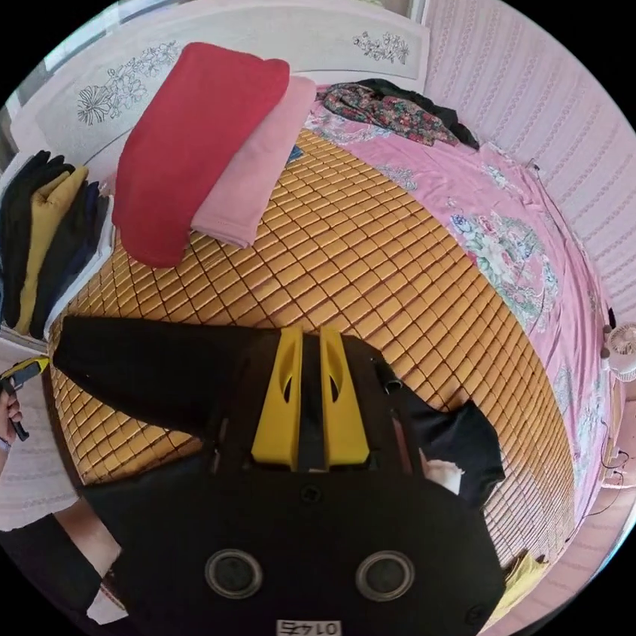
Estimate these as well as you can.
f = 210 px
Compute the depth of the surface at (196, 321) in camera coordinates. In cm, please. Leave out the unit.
23.6

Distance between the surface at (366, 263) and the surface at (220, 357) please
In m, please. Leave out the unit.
0.219

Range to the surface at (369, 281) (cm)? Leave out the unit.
26.9

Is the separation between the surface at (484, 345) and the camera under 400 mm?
Yes

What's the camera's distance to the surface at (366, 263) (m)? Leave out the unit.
0.279

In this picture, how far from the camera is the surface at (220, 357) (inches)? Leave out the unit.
8.5

